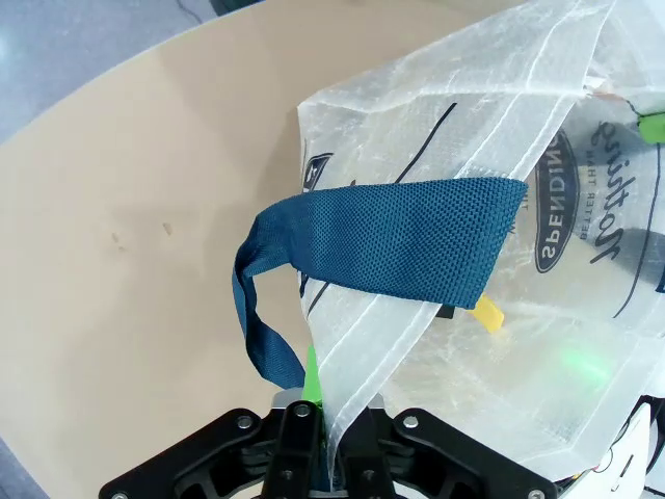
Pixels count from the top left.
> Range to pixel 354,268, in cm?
12.2 centimetres from the camera.
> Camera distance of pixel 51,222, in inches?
12.5 inches or so.
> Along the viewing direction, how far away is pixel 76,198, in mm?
I'd say 325 millimetres.
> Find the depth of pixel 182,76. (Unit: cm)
About 34.2 centimetres.
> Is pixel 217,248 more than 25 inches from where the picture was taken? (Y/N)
N
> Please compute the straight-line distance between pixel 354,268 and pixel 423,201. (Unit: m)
Approximately 0.032 metres.
